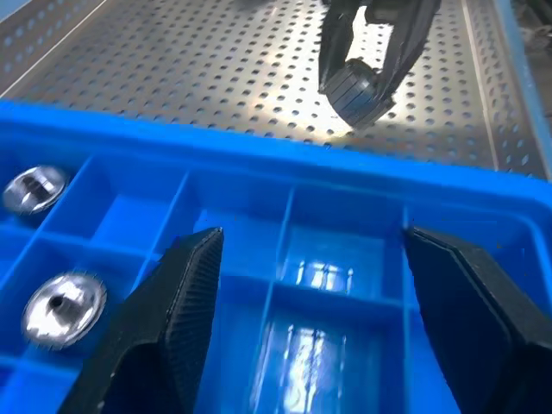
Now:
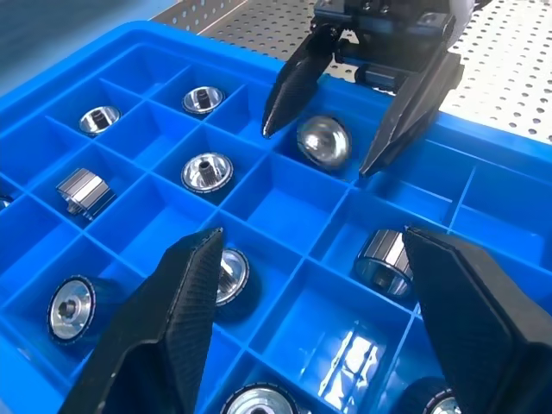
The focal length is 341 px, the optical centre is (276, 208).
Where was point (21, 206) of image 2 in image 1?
out of view
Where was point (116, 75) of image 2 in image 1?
out of view
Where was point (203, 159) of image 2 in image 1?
[56, 286]
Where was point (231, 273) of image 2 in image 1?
out of view
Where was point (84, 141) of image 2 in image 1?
out of view
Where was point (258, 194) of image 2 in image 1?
hidden
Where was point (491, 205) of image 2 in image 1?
hidden
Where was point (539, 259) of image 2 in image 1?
hidden
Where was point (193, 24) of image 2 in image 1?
[7, 72]
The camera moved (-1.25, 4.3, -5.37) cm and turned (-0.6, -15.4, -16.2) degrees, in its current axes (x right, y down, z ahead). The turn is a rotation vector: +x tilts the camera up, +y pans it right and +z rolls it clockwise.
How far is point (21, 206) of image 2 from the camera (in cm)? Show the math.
Match in image 1: out of view, so can't triangulate
Depth ≈ 20.5 cm
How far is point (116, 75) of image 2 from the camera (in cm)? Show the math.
Match in image 1: out of view, so can't triangulate
Depth ≈ 27.3 cm
